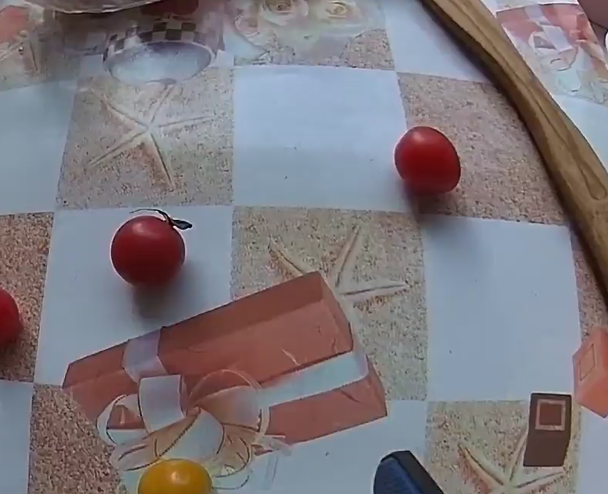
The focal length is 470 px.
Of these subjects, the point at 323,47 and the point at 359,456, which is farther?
the point at 323,47

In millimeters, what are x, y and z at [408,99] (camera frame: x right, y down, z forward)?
(44, -59, 182)

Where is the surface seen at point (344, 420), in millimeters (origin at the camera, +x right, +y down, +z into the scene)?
(14, 53, 141)

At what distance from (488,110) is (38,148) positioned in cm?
18.5

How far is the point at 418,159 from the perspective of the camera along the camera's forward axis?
15.4 cm

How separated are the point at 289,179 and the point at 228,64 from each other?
5.8 cm

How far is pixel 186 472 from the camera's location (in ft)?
0.391

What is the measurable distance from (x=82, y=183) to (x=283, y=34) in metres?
0.105

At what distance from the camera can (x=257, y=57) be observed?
0.602 ft

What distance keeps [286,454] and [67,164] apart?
0.435 ft

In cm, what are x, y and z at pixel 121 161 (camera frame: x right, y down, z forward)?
(-6.6, -3.3, 16.4)

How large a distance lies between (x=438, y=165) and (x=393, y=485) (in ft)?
0.329

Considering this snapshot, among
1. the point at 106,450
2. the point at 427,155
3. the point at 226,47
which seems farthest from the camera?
the point at 226,47

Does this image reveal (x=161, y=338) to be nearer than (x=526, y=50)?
Yes

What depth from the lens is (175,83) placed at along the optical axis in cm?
17.7

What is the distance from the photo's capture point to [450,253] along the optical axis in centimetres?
16.2

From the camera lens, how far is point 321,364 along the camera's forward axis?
0.478 ft

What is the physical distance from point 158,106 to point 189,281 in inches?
2.87

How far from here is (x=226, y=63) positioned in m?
0.182

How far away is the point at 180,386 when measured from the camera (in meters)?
0.140

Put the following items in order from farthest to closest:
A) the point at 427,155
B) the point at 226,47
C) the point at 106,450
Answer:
1. the point at 226,47
2. the point at 427,155
3. the point at 106,450

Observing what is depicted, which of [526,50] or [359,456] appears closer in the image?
[359,456]

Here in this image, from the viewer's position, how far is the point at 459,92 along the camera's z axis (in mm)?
185
